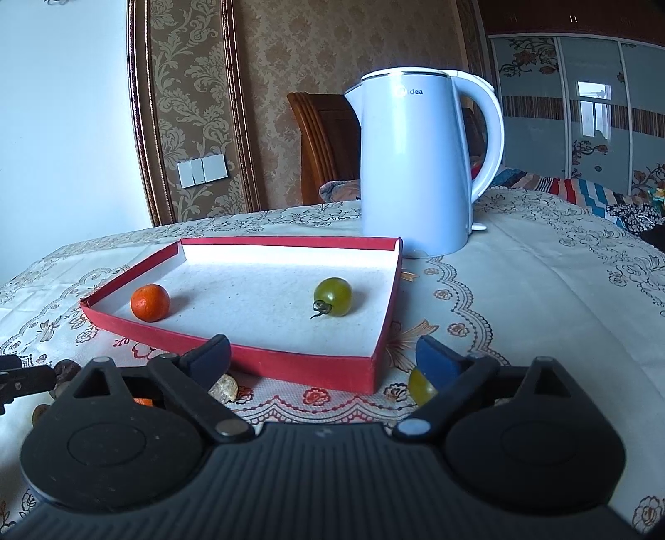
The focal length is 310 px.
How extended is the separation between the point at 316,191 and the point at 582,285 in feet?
3.567

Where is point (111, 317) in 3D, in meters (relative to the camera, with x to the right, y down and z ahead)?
(-0.203, 0.053, 0.244)

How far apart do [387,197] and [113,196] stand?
3.055 ft

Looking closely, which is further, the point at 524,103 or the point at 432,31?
the point at 524,103

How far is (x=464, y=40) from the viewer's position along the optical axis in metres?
1.971

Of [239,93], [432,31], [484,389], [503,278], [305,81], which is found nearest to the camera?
[484,389]

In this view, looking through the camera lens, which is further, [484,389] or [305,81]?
[305,81]

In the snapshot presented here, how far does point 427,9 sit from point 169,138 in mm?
2108

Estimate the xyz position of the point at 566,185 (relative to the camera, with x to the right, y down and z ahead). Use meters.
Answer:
(1.612, -0.514, 1.536)

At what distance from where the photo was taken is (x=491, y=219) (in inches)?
18.25

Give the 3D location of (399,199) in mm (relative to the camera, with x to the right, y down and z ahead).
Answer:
(91, -75, 359)

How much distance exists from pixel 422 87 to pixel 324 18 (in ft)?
4.371

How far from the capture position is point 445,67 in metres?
1.895

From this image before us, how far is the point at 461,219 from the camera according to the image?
1.194 feet

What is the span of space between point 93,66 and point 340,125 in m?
1.042

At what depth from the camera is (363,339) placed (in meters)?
0.235

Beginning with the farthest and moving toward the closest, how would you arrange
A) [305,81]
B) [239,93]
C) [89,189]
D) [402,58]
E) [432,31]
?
1. [432,31]
2. [402,58]
3. [305,81]
4. [239,93]
5. [89,189]

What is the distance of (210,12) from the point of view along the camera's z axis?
81.1 cm

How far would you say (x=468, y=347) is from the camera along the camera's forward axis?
20.8cm

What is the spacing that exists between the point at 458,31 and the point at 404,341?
113.50 inches

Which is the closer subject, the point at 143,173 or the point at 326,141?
the point at 143,173

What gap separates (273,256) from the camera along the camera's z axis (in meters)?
0.382

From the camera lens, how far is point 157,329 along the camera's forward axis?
217 mm
